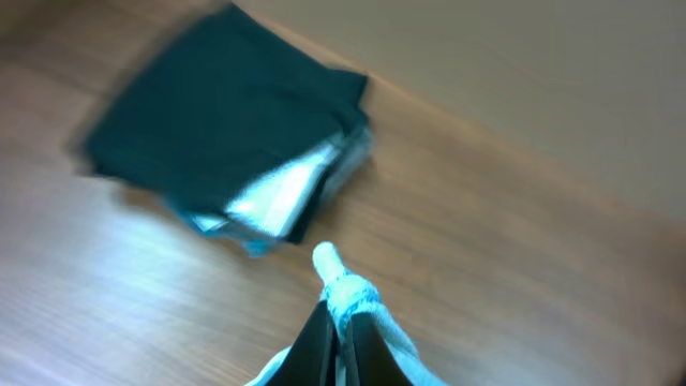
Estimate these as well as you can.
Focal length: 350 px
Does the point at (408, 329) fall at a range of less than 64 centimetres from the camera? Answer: Yes.
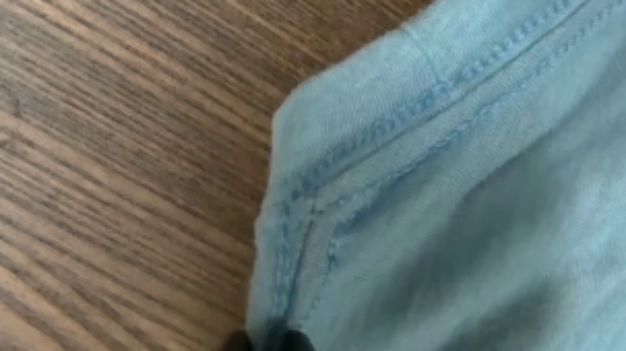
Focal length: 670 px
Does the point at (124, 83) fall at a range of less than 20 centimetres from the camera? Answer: Yes.
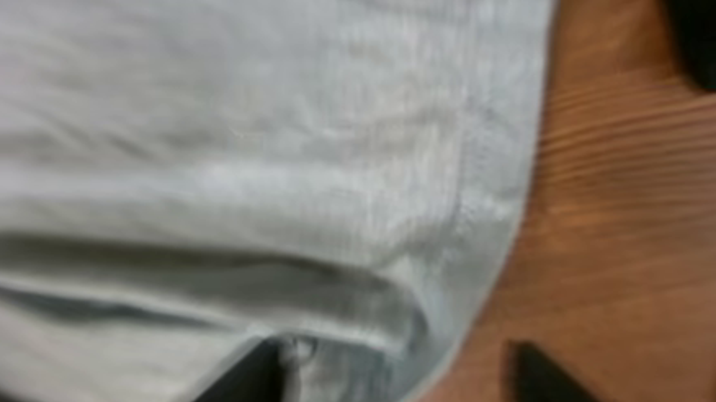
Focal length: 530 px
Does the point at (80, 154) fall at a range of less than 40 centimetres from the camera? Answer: Yes.
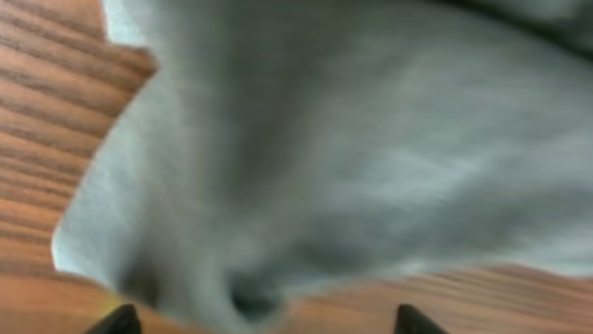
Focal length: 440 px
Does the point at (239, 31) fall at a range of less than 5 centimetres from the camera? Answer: No.
